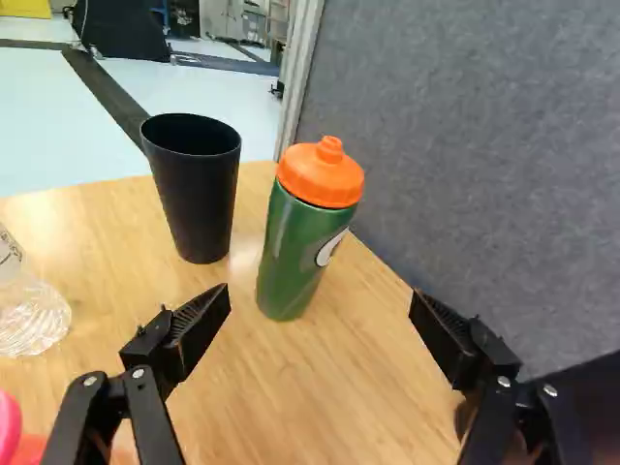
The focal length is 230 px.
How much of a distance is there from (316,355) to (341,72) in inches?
17.72

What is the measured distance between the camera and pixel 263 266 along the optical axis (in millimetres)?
247

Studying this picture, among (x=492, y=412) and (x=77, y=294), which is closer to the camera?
(x=492, y=412)

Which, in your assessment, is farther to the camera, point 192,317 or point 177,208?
point 177,208

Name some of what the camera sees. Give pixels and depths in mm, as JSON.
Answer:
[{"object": "orange lid", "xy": [320, 173], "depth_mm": 165}]

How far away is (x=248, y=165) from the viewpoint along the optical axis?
0.52 m

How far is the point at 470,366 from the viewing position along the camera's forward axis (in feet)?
0.36

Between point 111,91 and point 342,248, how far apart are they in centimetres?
293.6

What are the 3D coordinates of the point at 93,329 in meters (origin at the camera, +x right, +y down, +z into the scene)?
(-0.235, 0.093, 0.235)

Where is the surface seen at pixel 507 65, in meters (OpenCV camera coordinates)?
(0.210, -0.196, 0.249)

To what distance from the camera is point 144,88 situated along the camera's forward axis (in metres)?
2.30

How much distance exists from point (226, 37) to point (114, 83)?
3636mm

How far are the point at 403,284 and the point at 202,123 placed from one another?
1.242 ft

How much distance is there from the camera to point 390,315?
0.35 meters

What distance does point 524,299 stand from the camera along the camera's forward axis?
30.7 cm

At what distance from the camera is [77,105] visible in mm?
1784

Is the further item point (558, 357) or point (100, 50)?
point (100, 50)

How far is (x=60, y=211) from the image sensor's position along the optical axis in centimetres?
31.5
